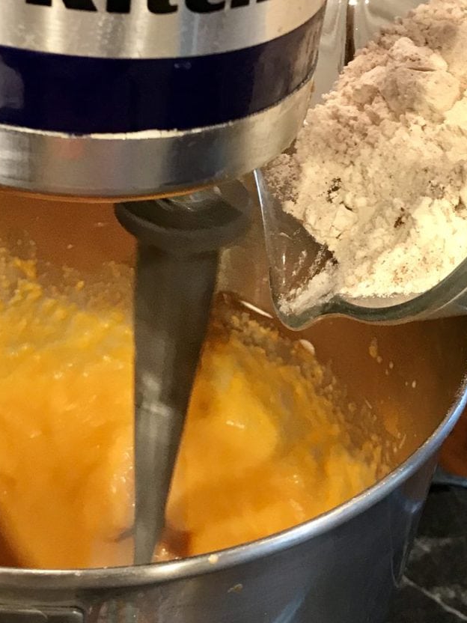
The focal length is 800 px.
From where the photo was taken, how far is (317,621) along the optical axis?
1.52 feet

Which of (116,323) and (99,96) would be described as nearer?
(99,96)

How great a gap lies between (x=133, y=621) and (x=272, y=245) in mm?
253

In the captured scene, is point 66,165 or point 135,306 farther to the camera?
point 135,306

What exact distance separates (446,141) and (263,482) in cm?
51

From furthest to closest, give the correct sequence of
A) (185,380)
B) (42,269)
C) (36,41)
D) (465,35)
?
(42,269), (185,380), (465,35), (36,41)

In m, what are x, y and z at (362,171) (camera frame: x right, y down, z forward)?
(0.08, -0.08, 0.48)

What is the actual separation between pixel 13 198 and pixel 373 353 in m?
0.39

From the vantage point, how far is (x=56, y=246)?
0.87m

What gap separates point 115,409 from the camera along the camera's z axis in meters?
0.93

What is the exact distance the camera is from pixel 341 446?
0.83 m

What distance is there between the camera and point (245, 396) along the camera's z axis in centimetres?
91

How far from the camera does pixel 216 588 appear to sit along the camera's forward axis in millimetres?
383

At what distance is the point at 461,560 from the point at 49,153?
0.57m

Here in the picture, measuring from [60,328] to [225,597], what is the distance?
1.95ft

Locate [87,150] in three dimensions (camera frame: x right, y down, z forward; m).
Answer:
(-0.05, -0.06, 0.28)

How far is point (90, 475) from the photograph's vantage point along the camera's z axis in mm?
880

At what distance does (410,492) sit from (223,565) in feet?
0.45

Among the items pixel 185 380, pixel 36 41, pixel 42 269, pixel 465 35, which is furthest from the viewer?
pixel 42 269

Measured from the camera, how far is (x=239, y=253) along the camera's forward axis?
31.7 inches

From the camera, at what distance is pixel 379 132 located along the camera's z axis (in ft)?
1.52

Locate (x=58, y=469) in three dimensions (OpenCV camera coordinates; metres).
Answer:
(-0.19, 0.17, 0.88)

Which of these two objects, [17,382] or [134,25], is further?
[17,382]
